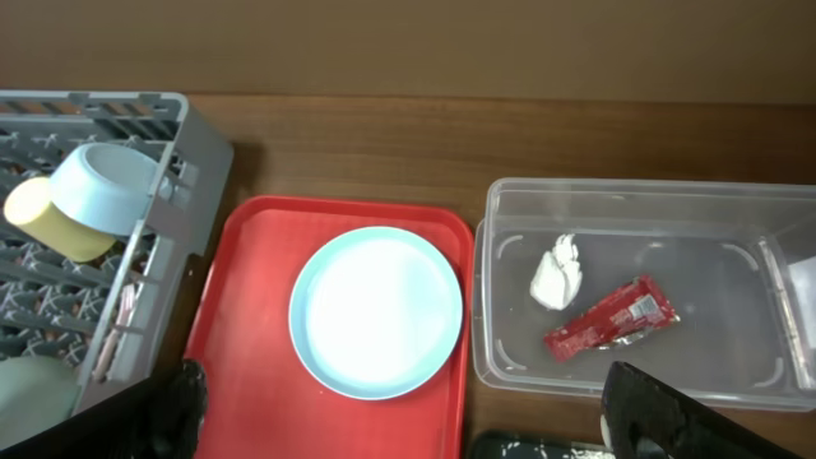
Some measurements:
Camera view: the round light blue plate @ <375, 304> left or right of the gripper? Going by the photo, left.
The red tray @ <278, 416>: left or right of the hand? Should be left.
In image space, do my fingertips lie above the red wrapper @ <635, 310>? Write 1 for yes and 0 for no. 0.
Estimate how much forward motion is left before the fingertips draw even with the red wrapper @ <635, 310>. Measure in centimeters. I'd say 27.2 centimeters.
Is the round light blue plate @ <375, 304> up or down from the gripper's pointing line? It's down in the gripper's frame.
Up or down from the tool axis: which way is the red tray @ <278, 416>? To aim directly at the red tray @ <278, 416>, the end effector must shift, in its own frame, down.
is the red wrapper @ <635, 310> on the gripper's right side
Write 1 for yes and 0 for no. 1
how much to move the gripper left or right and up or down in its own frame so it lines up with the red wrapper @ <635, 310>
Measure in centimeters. Shift 23.1 centimeters to the right and 17.6 centimeters down.
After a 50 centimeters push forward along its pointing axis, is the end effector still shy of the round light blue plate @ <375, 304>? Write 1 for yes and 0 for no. 0
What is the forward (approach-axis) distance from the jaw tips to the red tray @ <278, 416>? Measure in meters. Around 0.232 meters to go.
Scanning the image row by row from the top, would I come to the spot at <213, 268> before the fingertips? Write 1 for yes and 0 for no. 1.
